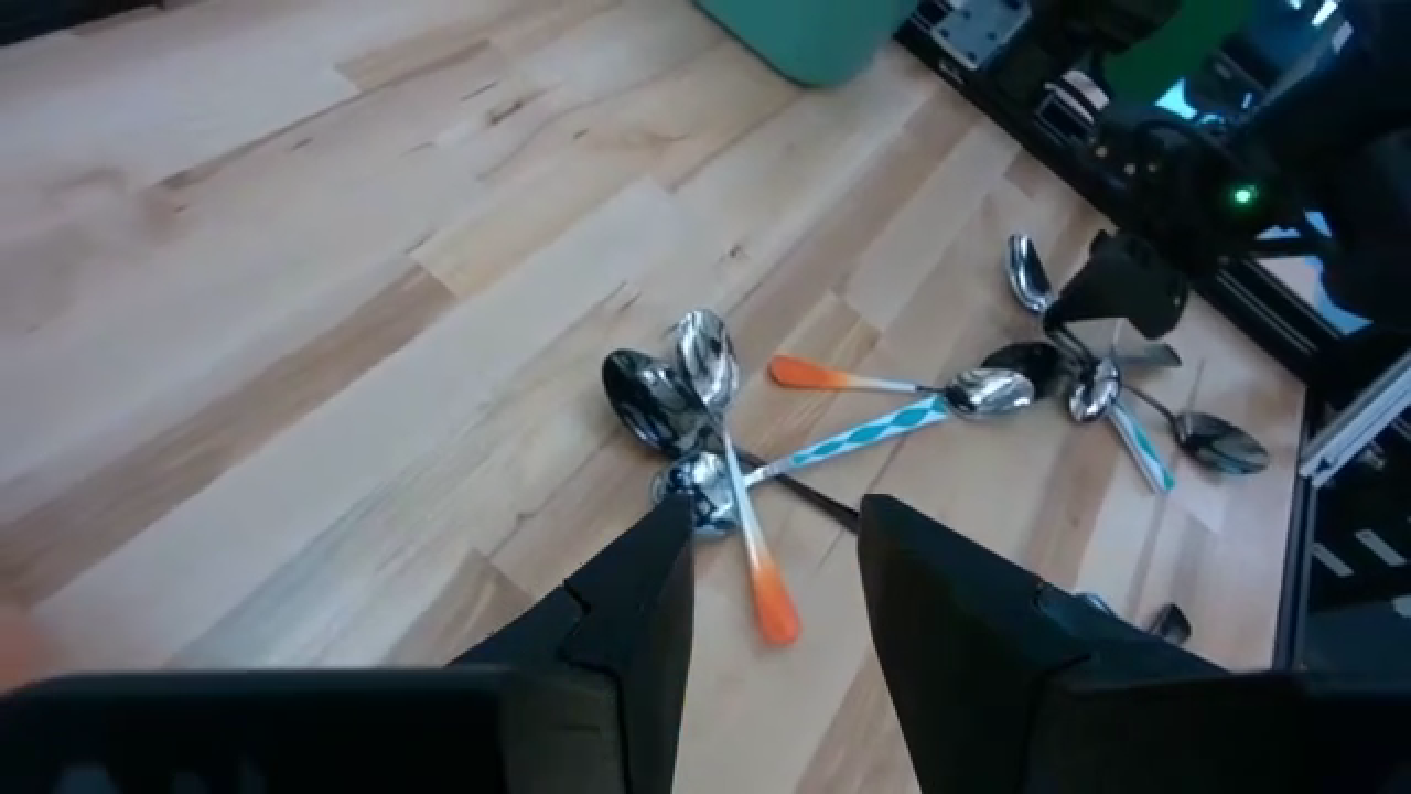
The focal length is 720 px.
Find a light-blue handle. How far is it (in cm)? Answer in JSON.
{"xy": [1158, 475], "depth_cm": 48.4}
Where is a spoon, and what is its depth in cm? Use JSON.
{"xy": [708, 362], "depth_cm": 36.9}
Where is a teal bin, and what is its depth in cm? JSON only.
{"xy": [816, 36], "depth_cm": 49.6}
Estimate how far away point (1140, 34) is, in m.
0.54
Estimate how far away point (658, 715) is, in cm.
7.5
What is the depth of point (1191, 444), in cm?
50.6
